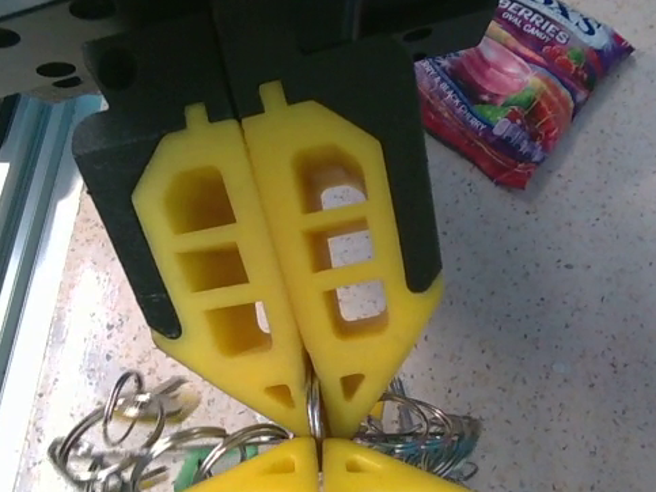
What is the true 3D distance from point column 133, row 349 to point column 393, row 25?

approximately 22.7 centimeters

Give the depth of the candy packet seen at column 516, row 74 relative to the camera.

approximately 34.6 centimeters

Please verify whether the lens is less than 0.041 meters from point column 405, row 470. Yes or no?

no

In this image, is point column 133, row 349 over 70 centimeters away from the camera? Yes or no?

no

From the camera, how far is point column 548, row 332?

approximately 30.5 centimeters

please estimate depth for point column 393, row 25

approximately 11.0 centimeters

